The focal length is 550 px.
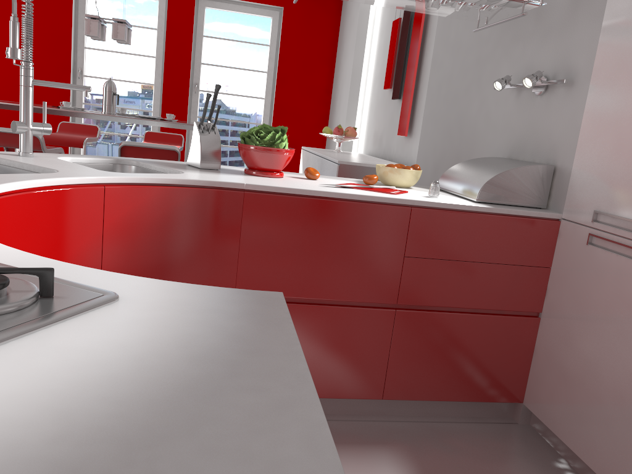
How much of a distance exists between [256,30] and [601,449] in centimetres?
589

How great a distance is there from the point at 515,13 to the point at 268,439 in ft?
7.34

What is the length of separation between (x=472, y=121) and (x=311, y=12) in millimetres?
4175

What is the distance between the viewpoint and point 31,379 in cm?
42

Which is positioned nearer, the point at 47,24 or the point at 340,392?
the point at 340,392

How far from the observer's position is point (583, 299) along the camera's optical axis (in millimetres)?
1923

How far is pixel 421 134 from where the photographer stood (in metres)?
3.60

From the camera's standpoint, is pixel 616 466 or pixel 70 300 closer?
pixel 70 300

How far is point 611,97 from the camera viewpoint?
1.87 metres

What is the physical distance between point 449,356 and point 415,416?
0.30m

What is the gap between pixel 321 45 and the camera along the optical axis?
653cm

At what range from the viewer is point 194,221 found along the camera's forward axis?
1832 mm

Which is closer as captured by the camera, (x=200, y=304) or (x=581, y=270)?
(x=200, y=304)

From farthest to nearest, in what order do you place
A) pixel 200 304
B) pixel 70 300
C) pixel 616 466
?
pixel 616 466 → pixel 200 304 → pixel 70 300

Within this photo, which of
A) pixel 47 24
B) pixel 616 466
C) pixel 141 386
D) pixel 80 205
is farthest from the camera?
pixel 47 24

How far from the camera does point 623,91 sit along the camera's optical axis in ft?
5.95

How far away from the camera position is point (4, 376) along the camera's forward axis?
1.38 feet

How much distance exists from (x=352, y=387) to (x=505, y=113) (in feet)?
4.76

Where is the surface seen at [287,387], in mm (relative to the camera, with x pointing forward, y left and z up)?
(458, 24, -126)

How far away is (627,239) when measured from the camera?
1.75 m

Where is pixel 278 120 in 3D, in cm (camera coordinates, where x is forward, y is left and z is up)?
(663, 45, 141)

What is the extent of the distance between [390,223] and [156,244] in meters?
0.81

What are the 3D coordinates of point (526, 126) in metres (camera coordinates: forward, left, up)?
(2.37, -0.91, 0.48)
